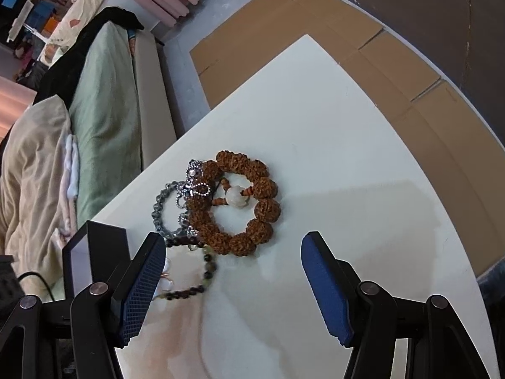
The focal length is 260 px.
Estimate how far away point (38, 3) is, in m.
1.380
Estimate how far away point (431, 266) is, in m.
0.114
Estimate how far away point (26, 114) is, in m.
0.613
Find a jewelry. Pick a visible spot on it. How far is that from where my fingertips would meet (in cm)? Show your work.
Where the fingertips would meet: at (233, 242), depth ≈ 12.9 cm
Jewelry: at (259, 231), depth ≈ 18.5 cm
Ahead = object depth − fingertip depth = 18.5 − 12.9 = 5.6 cm
Right of the fingertips ≈ 1.9 cm
Down from the fingertips ≈ 0.8 cm
Total distance = √(ahead² + right² + down²) = √(5.6² + 1.9² + 0.8²) = 6.0 cm
